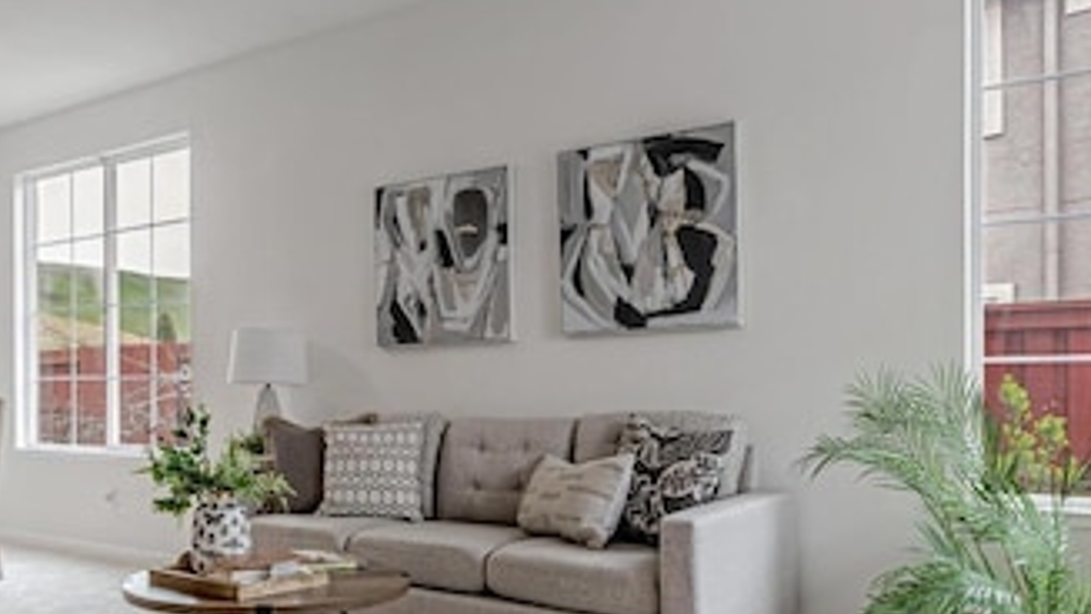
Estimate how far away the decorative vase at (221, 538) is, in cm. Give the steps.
Opposite edges: (218, 496), (218, 568)
Real span ≈ 21.6 cm
Apparent span = 568 − 496 = 72 px
Focal length ≈ 1030 px
Distance = focal length × real span ÷ apparent span = 1030 × 21.6 ÷ 72 = 309.0 cm
